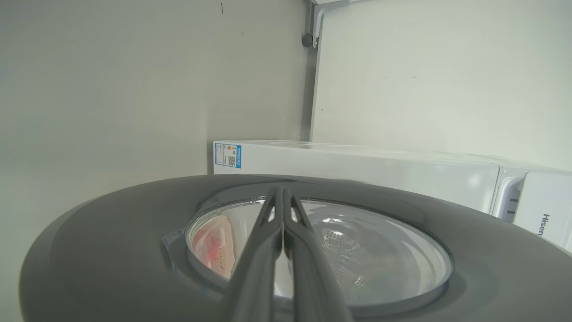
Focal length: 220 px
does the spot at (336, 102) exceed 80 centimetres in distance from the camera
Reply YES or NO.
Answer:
YES
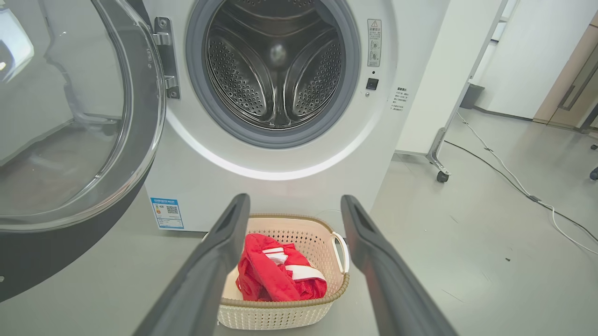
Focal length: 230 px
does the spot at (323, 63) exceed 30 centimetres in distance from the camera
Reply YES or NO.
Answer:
YES
